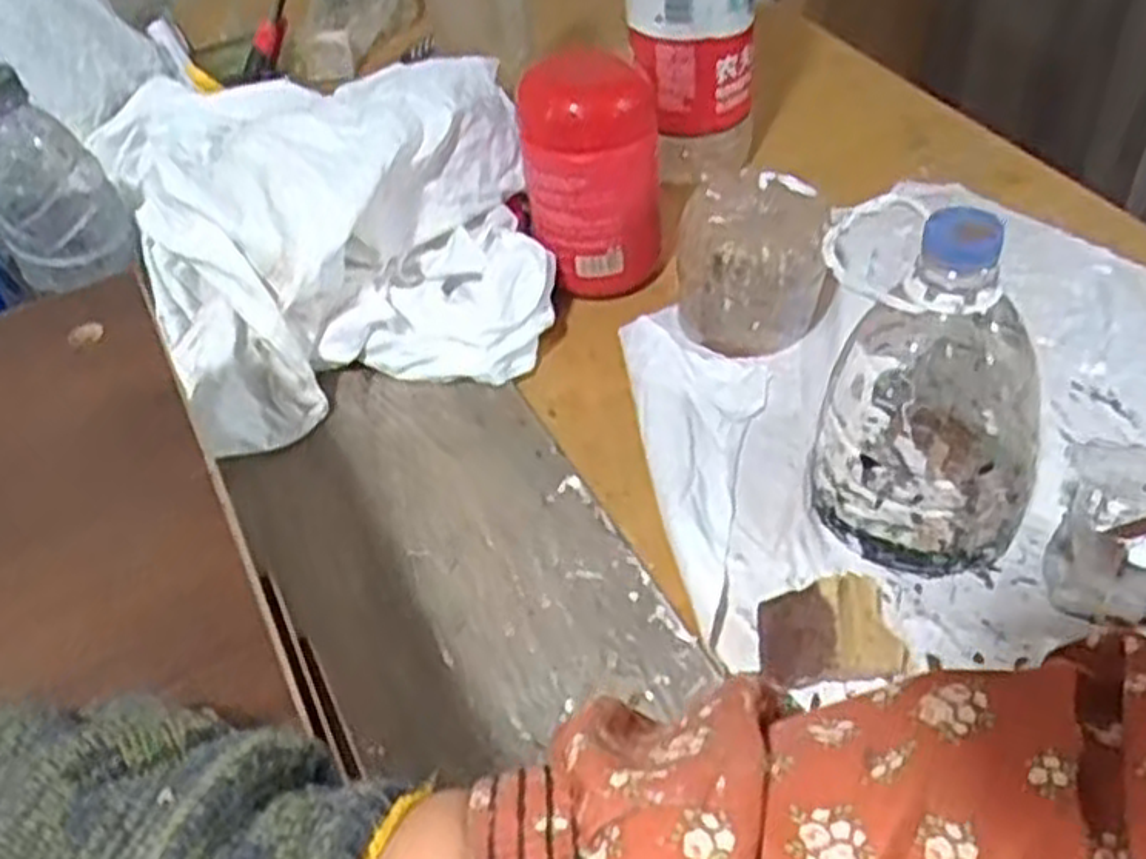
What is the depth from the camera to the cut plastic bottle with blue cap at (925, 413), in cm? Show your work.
Edges: (974, 206), (902, 570)
True span across the view ≈ 17.1 cm
Span in the image = √((974 - 902)² + (570 - 206)²) = 371 px
Focal length ≈ 1030 px
Distance from the camera = focal length × true span / span in the image = 1030 × 17.1 / 371 = 47.5 cm
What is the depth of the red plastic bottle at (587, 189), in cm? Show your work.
Edges: (578, 47), (597, 299)
True span across the view ≈ 16.4 cm
Span in the image = √((597 - 578)² + (299 - 47)²) = 253 px
Distance from the camera = focal length × true span / span in the image = 1030 × 16.4 / 253 = 66.8 cm
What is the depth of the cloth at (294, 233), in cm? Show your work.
Edges: (150, 283), (523, 175)
True span across the view ≈ 25.9 cm
Span in the image = √((523 - 150)² + (283 - 175)²) = 388 px
Distance from the camera = focal length × true span / span in the image = 1030 × 25.9 / 388 = 68.8 cm
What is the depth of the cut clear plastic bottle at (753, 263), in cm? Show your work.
Edges: (752, 169), (752, 357)
True span across the view ≈ 11.7 cm
Span in the image = 357 - 169 = 188 px
Distance from the camera = focal length × true span / span in the image = 1030 × 11.7 / 188 = 64.1 cm
